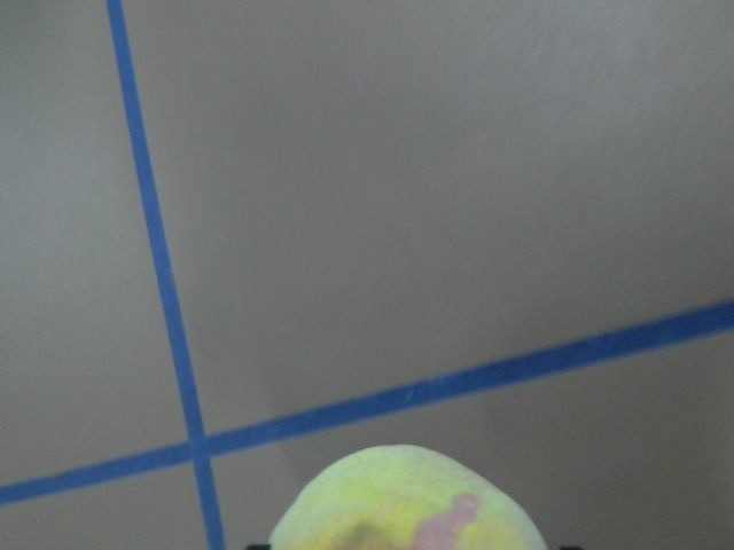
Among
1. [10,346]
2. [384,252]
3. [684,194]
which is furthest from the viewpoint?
[10,346]

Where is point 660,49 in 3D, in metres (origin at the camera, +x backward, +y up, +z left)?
(-0.204, 0.086, -0.113)

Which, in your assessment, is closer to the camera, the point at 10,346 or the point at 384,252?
the point at 384,252

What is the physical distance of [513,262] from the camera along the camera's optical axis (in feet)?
0.707

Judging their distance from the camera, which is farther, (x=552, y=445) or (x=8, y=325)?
(x=8, y=325)

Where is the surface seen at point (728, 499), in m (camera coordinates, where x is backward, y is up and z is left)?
(-0.184, -0.079, -0.127)

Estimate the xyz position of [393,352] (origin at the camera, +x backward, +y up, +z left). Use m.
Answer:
(-0.229, -0.034, -0.012)

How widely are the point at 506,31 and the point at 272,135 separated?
116mm

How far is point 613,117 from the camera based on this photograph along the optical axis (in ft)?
0.681

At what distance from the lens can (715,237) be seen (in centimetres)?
19.2

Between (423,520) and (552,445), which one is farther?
(552,445)

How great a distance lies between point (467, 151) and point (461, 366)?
91 millimetres

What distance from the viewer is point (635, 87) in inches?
8.10

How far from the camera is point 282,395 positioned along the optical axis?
0.245 meters

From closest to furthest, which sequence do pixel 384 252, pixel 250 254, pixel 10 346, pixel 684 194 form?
pixel 684 194 < pixel 384 252 < pixel 250 254 < pixel 10 346

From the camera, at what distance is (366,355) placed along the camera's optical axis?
23.3 centimetres

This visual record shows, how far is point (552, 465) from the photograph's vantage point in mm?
204

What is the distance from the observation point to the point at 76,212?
0.297 meters

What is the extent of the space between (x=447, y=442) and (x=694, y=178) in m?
0.139

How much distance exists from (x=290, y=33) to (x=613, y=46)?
0.147m

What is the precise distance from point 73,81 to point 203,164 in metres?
0.109

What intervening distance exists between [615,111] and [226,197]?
179mm

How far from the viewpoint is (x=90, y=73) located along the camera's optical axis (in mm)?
303
